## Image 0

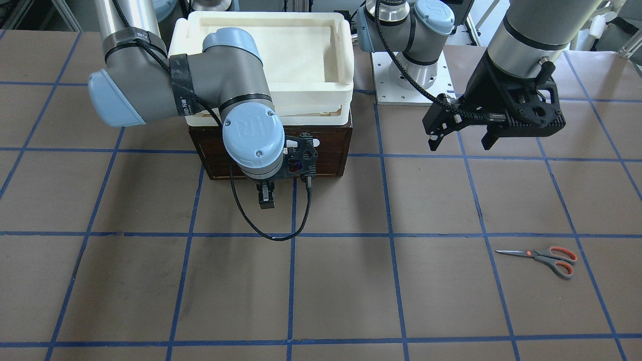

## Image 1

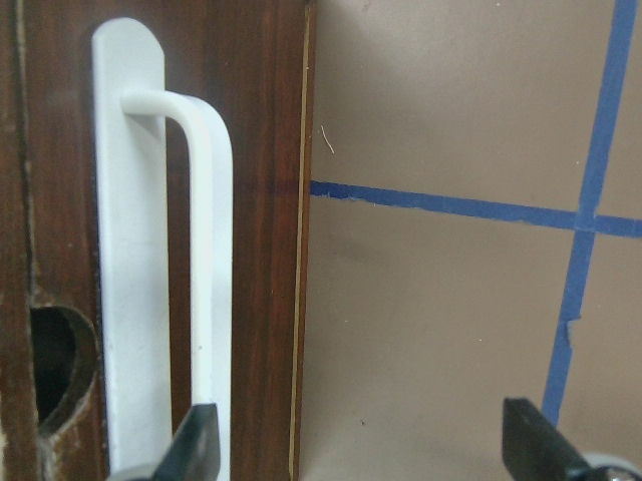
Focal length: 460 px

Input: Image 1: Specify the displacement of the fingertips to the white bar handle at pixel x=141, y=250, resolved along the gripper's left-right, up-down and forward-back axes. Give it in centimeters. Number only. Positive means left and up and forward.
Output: [7.3, 5.6, 0.1]
